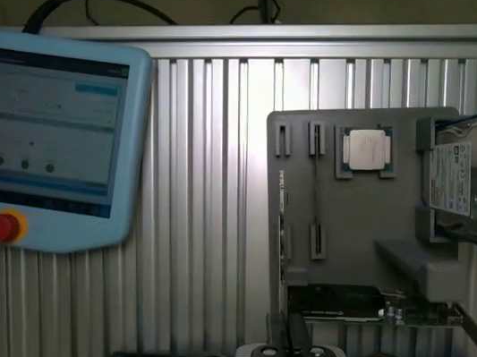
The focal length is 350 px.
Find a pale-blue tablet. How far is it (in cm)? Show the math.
Position in the image: (59, 106)
Endpoints: (37, 249), (63, 40)
Span in pixels = sqrt((63 - 37)^2 + (249 - 40)^2) = 211 px
Physical span ≈ 22.7 cm
Depth = focal length * physical span / span in pixels = 350 * 22.7 / 211 = 37.7 cm
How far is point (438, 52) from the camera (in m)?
0.383
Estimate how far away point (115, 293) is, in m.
0.415
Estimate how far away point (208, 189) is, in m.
0.407
